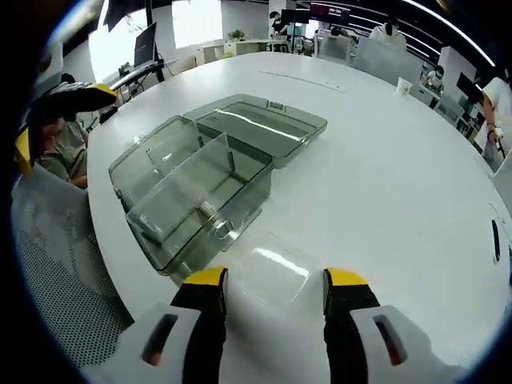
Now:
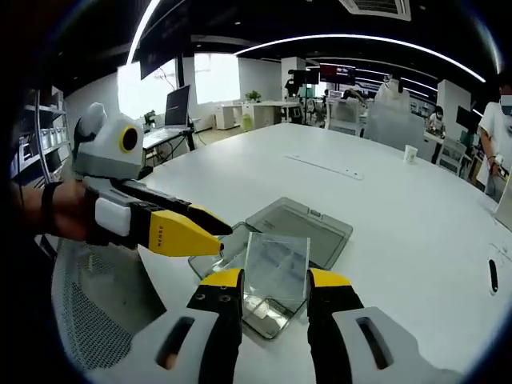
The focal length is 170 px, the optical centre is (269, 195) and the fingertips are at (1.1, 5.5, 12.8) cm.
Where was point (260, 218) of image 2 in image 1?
[206, 113]
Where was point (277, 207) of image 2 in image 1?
[232, 104]
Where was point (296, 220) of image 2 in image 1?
[252, 115]
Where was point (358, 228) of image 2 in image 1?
[336, 130]
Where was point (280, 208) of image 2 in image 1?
[236, 106]
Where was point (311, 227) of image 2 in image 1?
[271, 123]
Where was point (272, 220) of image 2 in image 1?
[221, 115]
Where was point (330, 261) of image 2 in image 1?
[292, 153]
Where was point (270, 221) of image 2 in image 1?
[218, 116]
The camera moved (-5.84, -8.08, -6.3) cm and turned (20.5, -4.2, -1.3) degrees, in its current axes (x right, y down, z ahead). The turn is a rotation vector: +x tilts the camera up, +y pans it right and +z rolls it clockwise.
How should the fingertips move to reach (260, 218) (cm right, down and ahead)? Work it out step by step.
Same point in image 1: (206, 113)
Lens distortion: too large to triangulate
Depth ≈ 31.6 cm
Right of the camera = (x - centre x) · depth / focal length = (260 - 269) · 31.6 / 170 = -1.7 cm
Down from the camera = (y - centre y) · depth / focal length = (218 - 195) · 31.6 / 170 = 4.3 cm
From the fingertips = (right, down, depth) - fingertips = (-1.7, 4.3, 31.6) - (1.1, 5.5, 12.8) = (-2.8, -1.2, 18.8) cm
Is that point where the fingertips would close? no
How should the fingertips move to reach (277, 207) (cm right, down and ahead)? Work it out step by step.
Same point in image 1: (232, 104)
Lens distortion: too large to triangulate
Depth ≈ 35.2 cm
Right of the camera = (x - centre x) · depth / focal length = (277 - 269) · 35.2 / 170 = 1.7 cm
Down from the camera = (y - centre y) · depth / focal length = (207 - 195) · 35.2 / 170 = 2.5 cm
From the fingertips = (right, down, depth) - fingertips = (1.7, 2.5, 35.2) - (1.1, 5.5, 12.8) = (0.6, -3.0, 22.4) cm
Is that point where the fingertips would close? no
